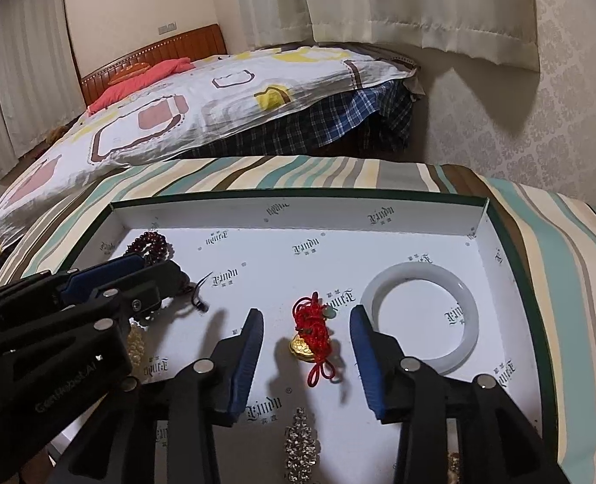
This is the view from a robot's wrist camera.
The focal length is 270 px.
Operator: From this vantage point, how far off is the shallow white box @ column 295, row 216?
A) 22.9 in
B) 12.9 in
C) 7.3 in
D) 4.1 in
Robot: C)
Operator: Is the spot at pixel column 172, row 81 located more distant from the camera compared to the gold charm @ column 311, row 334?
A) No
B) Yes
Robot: B)
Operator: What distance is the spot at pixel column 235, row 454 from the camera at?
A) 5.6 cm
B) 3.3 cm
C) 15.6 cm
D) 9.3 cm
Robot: D)
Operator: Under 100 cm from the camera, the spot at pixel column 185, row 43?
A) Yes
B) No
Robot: B)
